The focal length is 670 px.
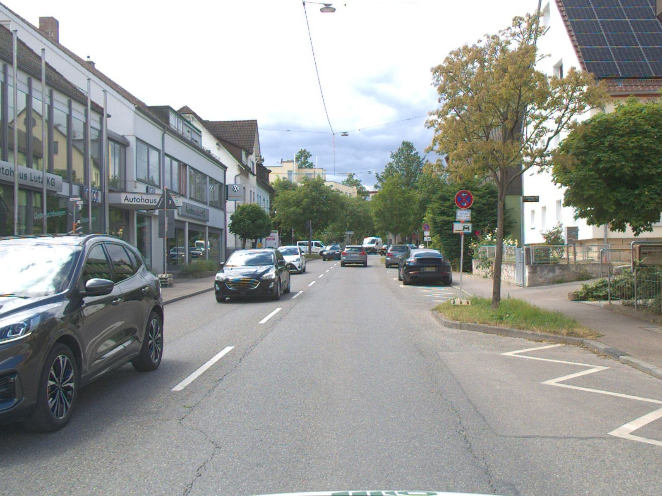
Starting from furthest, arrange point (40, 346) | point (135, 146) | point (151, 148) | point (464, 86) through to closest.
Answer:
point (151, 148) > point (135, 146) > point (464, 86) > point (40, 346)

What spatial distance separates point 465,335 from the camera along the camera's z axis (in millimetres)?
10911

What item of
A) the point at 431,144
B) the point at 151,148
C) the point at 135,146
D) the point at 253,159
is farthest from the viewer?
the point at 253,159

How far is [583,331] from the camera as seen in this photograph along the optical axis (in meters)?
10.7

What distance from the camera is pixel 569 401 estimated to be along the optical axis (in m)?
6.41

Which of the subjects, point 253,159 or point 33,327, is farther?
point 253,159

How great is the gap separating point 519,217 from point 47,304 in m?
33.9

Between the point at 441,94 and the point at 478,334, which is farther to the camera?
the point at 441,94

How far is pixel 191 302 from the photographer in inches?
725

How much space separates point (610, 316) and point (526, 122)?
397 cm

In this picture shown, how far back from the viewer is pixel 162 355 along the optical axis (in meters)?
8.55

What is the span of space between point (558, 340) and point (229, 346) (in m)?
5.21

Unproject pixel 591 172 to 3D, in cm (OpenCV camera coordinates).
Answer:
(512, -143, 1300)

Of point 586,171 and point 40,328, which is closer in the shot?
point 40,328

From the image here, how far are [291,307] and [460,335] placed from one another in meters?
5.84

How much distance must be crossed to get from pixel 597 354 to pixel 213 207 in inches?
1582

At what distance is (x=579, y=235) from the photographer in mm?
24901

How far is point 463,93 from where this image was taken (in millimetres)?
14298

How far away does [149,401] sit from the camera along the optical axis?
6460 millimetres

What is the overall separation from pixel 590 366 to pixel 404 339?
3153mm

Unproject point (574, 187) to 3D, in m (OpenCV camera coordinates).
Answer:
(4.89, -1.17, 13.25)

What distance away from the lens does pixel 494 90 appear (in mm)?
11946

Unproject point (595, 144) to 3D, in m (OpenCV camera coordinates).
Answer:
(5.23, -1.96, 13.08)
